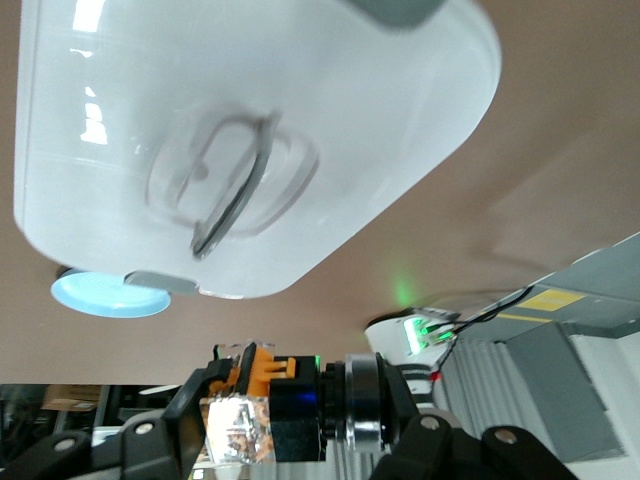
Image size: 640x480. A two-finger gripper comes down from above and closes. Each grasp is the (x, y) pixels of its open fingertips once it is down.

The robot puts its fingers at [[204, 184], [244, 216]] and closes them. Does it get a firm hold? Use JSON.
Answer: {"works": true}

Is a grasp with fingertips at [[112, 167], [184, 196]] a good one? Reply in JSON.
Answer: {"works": false, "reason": "misses"}

